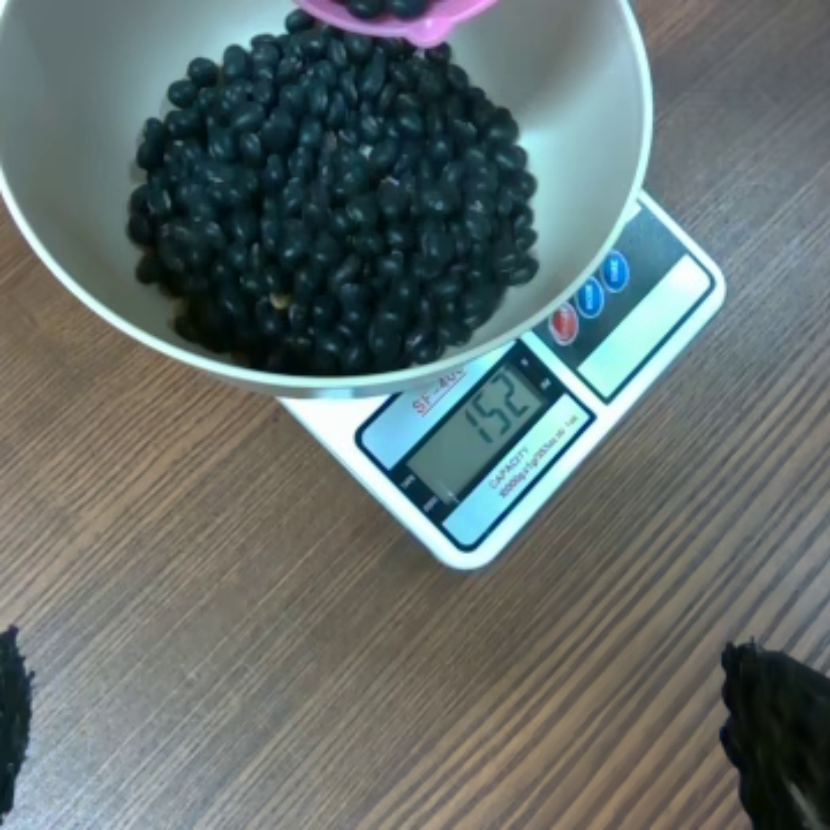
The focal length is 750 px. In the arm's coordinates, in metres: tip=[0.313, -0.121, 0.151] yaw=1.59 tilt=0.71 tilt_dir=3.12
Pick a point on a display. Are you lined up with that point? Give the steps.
Display: at (476, 434)
Spot straight below the gripper: (371, 636)
Offset right in the picture ≈ 0.034 m
Offset up in the picture ≈ 0.067 m
Picture right, in the arm's axes = (cos(yaw), sin(yaw)) = (cos(1.59), sin(1.59)) = (-0.019, 1.000)
Picture up, in the arm's axes = (-sin(yaw), cos(yaw)) = (-1.000, -0.019)
Move = offset right · picture right + offset up · picture up = 0.034 · (-0.019, 1.000) + 0.067 · (-1.000, -0.019) = (-0.068, 0.033) m
Goal = tip + move = (0.313, -0.121) + (-0.068, 0.033) = (0.245, -0.088) m
Length of the move = √((-0.068)² + 0.033²) = 0.076 m
Lined up (within 0.02 m)? 0.076 ≥ 0.02, so no
